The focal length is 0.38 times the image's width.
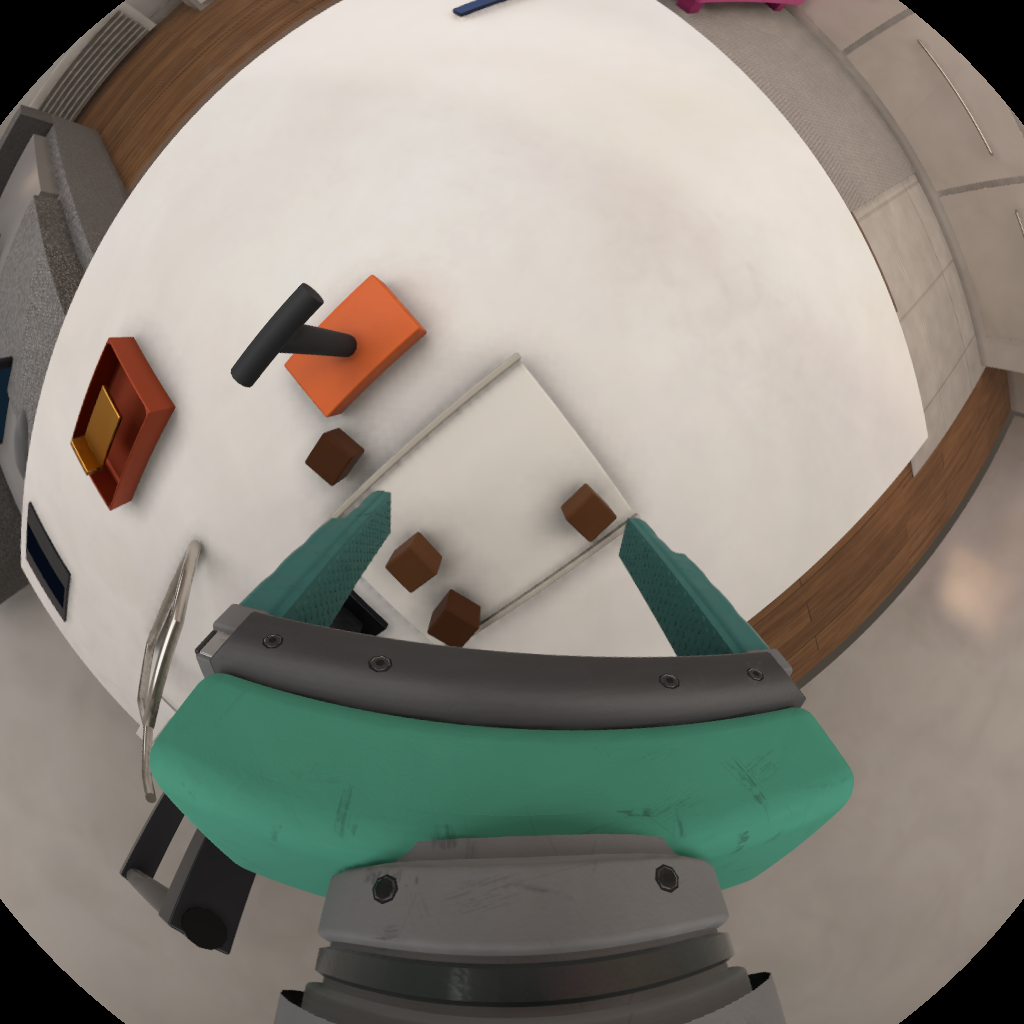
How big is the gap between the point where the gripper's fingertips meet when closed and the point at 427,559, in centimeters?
10.0

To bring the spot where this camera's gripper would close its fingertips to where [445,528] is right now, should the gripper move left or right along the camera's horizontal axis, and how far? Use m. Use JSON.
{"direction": "left", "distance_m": 0.052}

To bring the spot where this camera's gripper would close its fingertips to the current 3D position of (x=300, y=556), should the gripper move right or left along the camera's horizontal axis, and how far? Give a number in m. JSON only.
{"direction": "left", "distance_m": 0.072}

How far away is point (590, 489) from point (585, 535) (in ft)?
0.110

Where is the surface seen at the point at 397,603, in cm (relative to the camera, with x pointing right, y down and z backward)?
(-10.3, 8.3, -33.2)

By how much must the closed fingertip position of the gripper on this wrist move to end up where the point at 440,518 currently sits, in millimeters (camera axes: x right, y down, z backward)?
(-55, -2, -97)

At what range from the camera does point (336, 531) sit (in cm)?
14.3

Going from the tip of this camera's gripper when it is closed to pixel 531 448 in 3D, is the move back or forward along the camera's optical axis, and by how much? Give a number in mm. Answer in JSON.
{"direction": "forward", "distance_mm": 80}

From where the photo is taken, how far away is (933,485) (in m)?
1.138

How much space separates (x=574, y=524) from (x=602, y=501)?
26 millimetres

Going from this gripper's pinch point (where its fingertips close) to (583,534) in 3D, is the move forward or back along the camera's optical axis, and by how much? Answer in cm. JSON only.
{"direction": "forward", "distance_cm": 6.8}

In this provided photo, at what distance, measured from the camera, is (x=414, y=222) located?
245 mm

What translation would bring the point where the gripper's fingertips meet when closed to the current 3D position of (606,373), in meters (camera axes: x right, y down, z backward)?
(0.078, -0.119, -0.084)

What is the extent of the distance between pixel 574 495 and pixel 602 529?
0.112 feet

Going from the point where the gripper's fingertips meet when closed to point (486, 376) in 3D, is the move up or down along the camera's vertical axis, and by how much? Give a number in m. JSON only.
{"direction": "up", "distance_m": 0.104}

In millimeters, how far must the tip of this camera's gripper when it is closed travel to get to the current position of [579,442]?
112

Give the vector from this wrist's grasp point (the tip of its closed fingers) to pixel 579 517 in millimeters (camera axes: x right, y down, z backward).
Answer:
(50, -3, -63)

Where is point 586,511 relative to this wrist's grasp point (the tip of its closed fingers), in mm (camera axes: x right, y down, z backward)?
(54, -7, -62)

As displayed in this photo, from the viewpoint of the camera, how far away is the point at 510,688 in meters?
0.067

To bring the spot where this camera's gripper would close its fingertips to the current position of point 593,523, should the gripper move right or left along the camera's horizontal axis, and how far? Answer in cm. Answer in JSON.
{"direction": "right", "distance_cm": 6.0}
